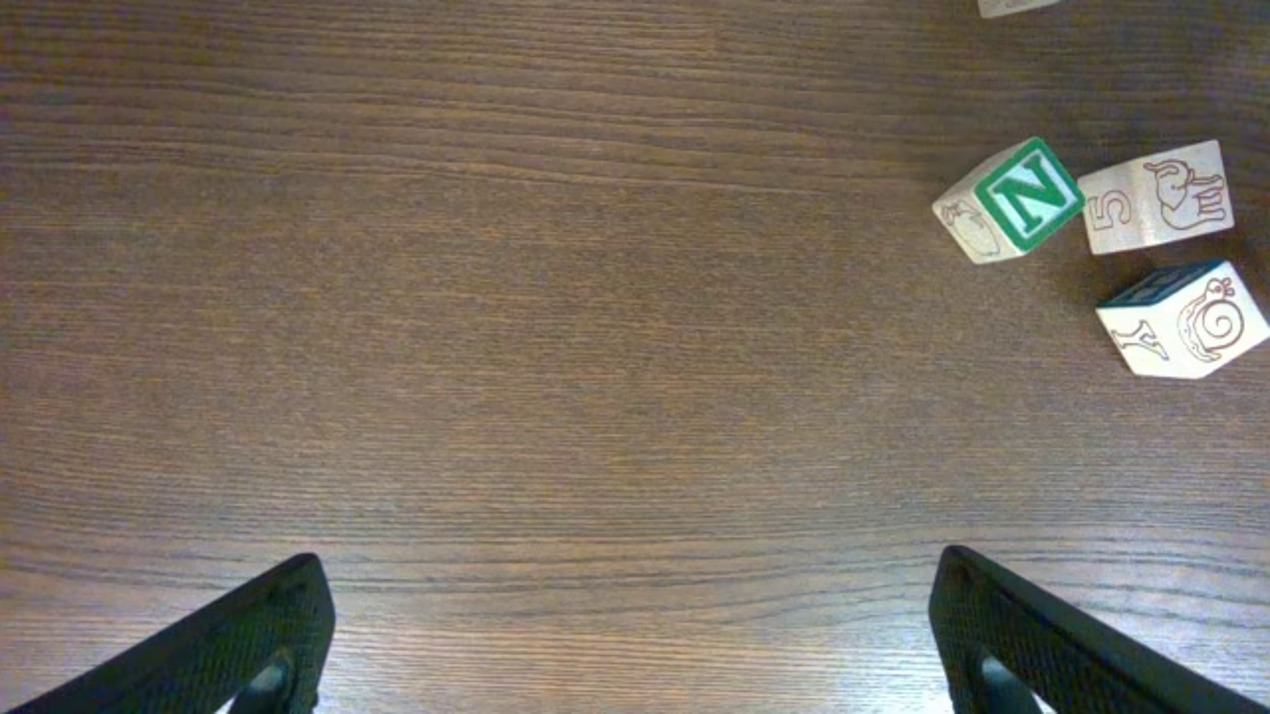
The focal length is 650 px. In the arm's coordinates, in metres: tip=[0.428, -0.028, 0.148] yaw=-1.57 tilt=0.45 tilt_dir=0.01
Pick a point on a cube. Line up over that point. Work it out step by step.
Cube: at (1183, 320)
Going straight down, the gripper lands at: (637, 442)
Gap right in the image ≈ 0.189 m
Gap up in the image ≈ 0.047 m
Image right, in the arm's axes = (cos(yaw), sin(yaw)) = (cos(-1.57), sin(-1.57)) = (0.001, -1.000)
Image up, in the arm's axes = (-sin(yaw), cos(yaw)) = (1.000, 0.001)
Move = gap right × image right + gap up × image up = 0.189 × (0.001, -1.000) + 0.047 × (1.000, 0.001) = (0.047, -0.189) m
Goal = tip + move = (0.428, -0.028) + (0.047, -0.189) = (0.475, -0.217) m
Distance to move = √(0.047² + (-0.189)²) = 0.195 m
Lined up to begin with (within 0.02 m)? 0.195 ≥ 0.02, so no
